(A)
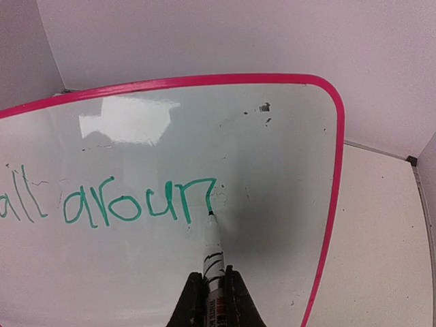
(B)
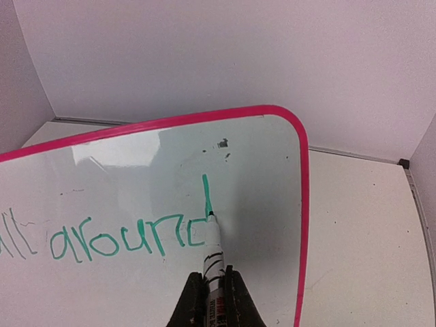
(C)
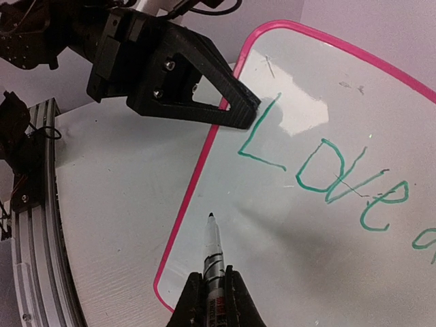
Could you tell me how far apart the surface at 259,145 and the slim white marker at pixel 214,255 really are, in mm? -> 81
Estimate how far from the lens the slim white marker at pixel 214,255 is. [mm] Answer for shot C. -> 103
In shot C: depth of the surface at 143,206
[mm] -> 355
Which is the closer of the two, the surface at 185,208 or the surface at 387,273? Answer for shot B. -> surface at 185,208
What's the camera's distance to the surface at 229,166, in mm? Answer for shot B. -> 128
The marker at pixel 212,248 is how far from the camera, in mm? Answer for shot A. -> 115
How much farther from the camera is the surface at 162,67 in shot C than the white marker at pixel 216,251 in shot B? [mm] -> 34
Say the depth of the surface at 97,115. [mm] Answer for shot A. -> 119
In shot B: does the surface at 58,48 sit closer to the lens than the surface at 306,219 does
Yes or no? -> no
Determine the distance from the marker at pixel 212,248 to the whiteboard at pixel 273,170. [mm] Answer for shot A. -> 55
